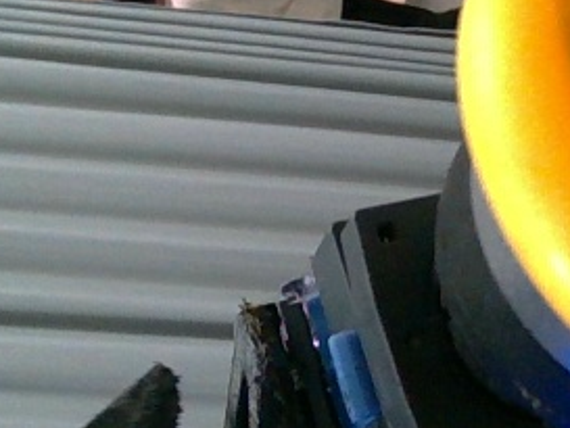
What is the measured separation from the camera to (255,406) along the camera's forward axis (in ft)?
0.318

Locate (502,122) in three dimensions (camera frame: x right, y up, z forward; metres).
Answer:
(0.012, 0.005, 0.045)

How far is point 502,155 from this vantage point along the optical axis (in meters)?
0.046

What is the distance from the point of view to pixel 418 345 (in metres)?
0.078

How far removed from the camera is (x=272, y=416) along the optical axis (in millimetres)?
95

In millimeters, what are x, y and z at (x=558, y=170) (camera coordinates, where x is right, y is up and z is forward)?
(15, 2, 43)

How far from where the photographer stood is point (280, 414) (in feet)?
0.314

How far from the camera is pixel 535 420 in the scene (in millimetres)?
77

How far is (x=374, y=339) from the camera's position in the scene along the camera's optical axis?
8.0 centimetres

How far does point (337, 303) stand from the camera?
0.292 feet

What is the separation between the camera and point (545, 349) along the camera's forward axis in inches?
2.36
